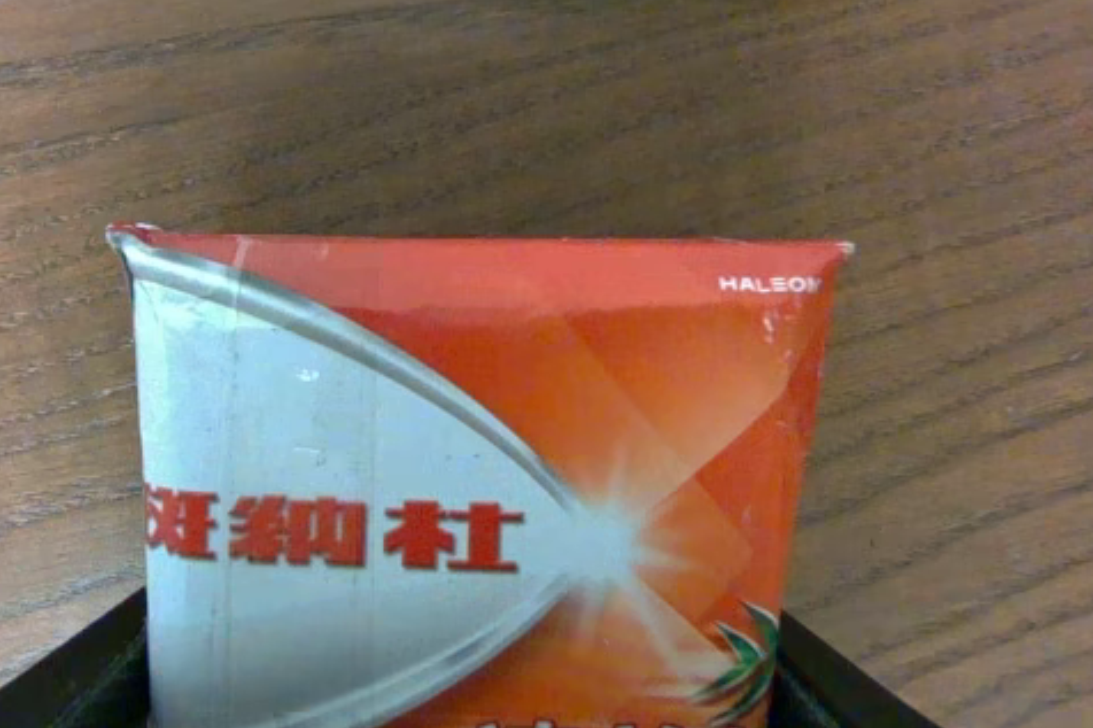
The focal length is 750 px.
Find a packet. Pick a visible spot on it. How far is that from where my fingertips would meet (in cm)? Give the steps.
Where the fingertips would meet: at (448, 624), depth ≈ 9.5 cm
Packet: at (474, 426), depth ≈ 6.3 cm
Forward = object depth − fingertip depth = 6.3 − 9.5 = -3.2 cm
Right of the fingertips ≈ 0.2 cm
Down from the fingertips ≈ -2.8 cm
Straight-line distance = √(forward² + right² + down²) = √((-3.2)² + 0.2² + (-2.8)²) = 4.3 cm
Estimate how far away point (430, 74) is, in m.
0.100
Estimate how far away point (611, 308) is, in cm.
6.3
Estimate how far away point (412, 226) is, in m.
0.101
